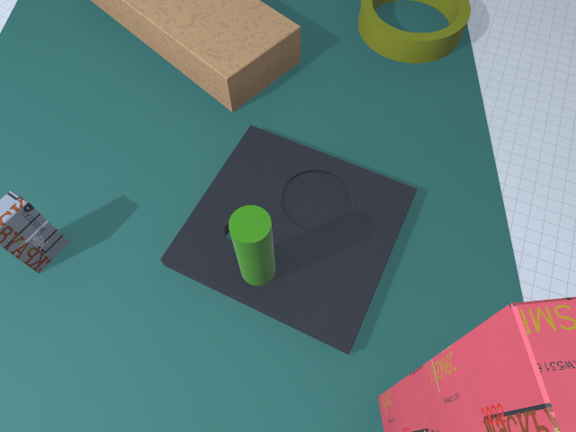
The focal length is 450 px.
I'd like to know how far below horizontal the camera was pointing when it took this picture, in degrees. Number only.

62

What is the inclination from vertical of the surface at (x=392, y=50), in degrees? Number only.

0

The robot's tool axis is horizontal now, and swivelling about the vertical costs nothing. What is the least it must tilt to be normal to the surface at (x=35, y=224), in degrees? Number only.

0

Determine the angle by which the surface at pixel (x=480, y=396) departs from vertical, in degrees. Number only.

0

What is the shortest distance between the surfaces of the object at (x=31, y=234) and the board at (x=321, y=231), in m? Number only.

0.071

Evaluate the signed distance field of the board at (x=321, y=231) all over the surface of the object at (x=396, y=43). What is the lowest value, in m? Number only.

0.126

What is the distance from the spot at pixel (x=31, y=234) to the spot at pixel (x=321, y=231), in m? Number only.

0.183

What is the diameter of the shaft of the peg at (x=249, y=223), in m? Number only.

0.022

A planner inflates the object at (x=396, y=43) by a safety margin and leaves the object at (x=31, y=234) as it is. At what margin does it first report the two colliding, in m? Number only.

0.296

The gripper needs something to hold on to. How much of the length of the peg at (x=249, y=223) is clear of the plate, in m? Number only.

0.064

